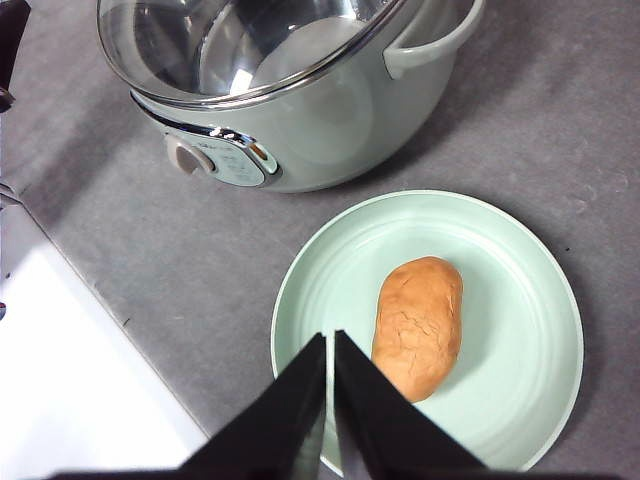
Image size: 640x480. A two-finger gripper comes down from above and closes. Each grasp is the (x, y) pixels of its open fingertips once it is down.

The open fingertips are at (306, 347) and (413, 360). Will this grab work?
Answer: No

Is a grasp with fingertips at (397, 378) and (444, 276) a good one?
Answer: No

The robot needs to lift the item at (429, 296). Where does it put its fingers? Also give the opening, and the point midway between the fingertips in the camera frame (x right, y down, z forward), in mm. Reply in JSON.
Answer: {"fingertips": [[366, 318], [480, 335]], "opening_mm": 73, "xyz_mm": [60, 57, 292]}

